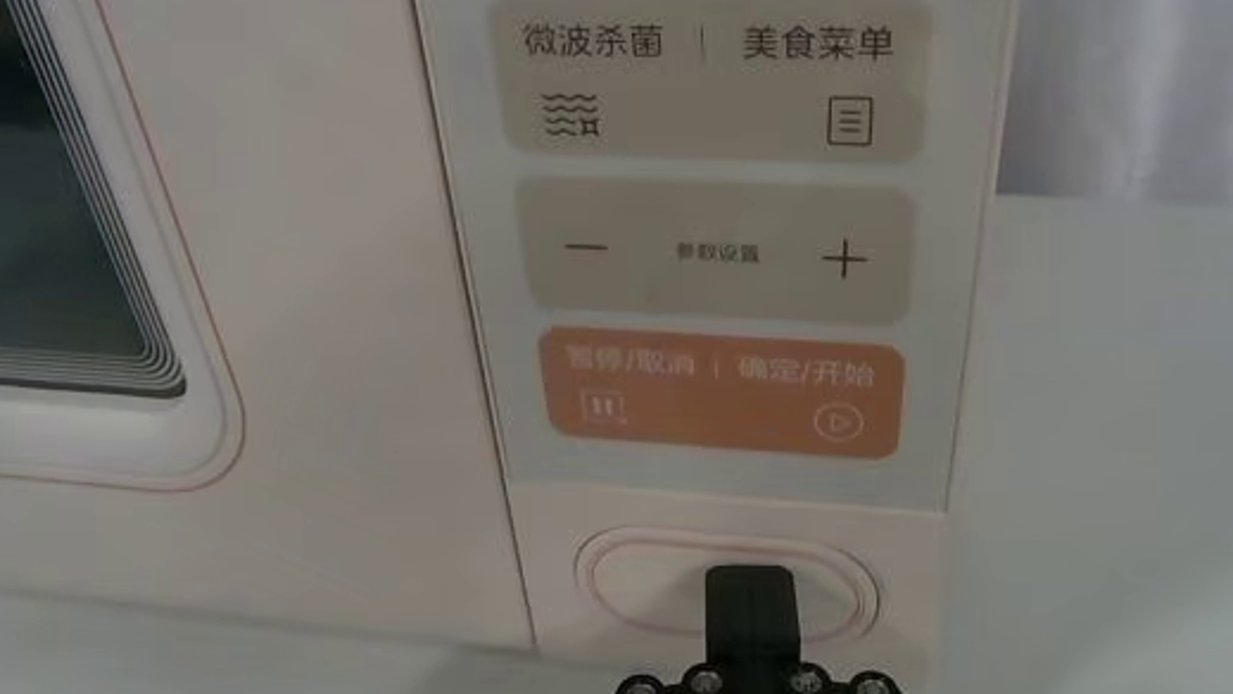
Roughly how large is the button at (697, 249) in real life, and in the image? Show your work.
Physical size ≈ 5.8 cm
Edges: (524, 244), (909, 257)
Size in the image = √((909 - 524)² + (257 - 244)²) = 385 px
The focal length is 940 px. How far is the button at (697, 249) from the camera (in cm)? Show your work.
Depth = focal length · physical size / size in the image = 940 · 5.8 / 385 = 14.2 cm
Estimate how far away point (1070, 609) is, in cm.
21.8
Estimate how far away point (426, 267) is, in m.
0.149
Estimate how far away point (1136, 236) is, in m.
0.363
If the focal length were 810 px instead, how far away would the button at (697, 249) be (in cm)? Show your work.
Depth = focal length · physical size / size in the image = 810 · 5.8 / 385 = 12.2 cm
